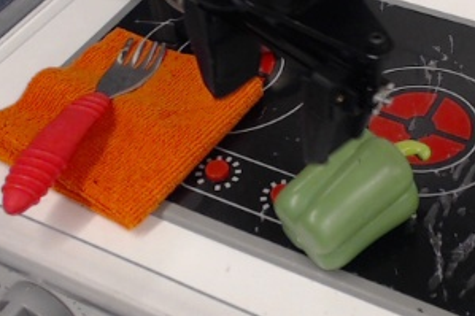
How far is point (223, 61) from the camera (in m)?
0.38
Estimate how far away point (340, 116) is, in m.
0.34
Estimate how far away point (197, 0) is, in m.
0.36
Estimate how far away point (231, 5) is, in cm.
36.2
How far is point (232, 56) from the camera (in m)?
0.39
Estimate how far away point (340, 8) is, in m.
0.33
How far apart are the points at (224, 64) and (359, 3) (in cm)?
7.6
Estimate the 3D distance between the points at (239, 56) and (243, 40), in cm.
0.7
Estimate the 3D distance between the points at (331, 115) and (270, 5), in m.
0.04
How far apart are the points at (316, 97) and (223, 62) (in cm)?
6.0
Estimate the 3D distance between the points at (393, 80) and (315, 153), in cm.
4.9
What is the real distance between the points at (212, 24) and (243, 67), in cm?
3.5
